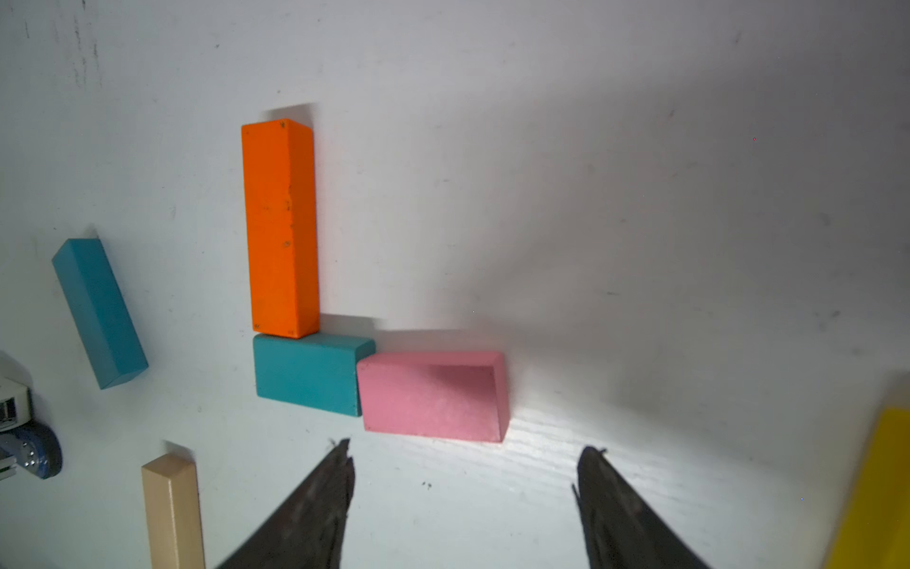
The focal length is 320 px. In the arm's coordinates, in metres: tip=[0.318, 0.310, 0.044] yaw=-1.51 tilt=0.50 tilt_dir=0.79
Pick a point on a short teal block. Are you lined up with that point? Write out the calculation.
Short teal block: pixel (308, 368)
Spot straight below the gripper: (490, 428)
Error right in the image ≈ -0.080 m
Error up in the image ≈ 0.012 m
Image right, in the arm's axes = (cos(yaw), sin(yaw)) = (cos(-1.51), sin(-1.51)) = (0.061, -0.998)
Image up, in the arm's axes = (-sin(yaw), cos(yaw)) = (0.998, 0.061)
Move = error right · image right + error up · image up = -0.080 · (0.061, -0.998) + 0.012 · (0.998, 0.061) = (0.007, 0.081) m
Goal = tip + move = (0.318, 0.310) + (0.007, 0.081) = (0.325, 0.391) m
Distance to move = √(0.007² + 0.081²) = 0.081 m
Lined up (within 0.02 m)? 0.081 ≥ 0.02, so no
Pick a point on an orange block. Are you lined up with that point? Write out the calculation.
Orange block: pixel (279, 174)
Spot straight below the gripper: (490, 428)
Error right in the image ≈ -0.091 m
Error up in the image ≈ 0.089 m
Image right, in the arm's axes = (cos(yaw), sin(yaw)) = (cos(-1.51), sin(-1.51)) = (0.061, -0.998)
Image up, in the arm's axes = (-sin(yaw), cos(yaw)) = (0.998, 0.061)
Move = error right · image right + error up · image up = -0.091 · (0.061, -0.998) + 0.089 · (0.998, 0.061) = (0.083, 0.096) m
Goal = tip + move = (0.318, 0.310) + (0.083, 0.096) = (0.401, 0.406) m
Distance to move = √(0.083² + 0.096²) = 0.127 m
Lined up (within 0.02 m)? 0.127 ≥ 0.02, so no
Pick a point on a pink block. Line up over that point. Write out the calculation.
Pink block: pixel (428, 394)
Spot straight below the gripper: (490, 428)
Error right in the image ≈ -0.023 m
Error up in the image ≈ 0.009 m
Image right, in the arm's axes = (cos(yaw), sin(yaw)) = (cos(-1.51), sin(-1.51)) = (0.061, -0.998)
Image up, in the arm's axes = (-sin(yaw), cos(yaw)) = (0.998, 0.061)
Move = error right · image right + error up · image up = -0.023 · (0.061, -0.998) + 0.009 · (0.998, 0.061) = (0.008, 0.024) m
Goal = tip + move = (0.318, 0.310) + (0.008, 0.024) = (0.326, 0.334) m
Distance to move = √(0.008² + 0.024²) = 0.025 m
Lined up already (within 0.02 m)? 0.025 ≥ 0.02, so no
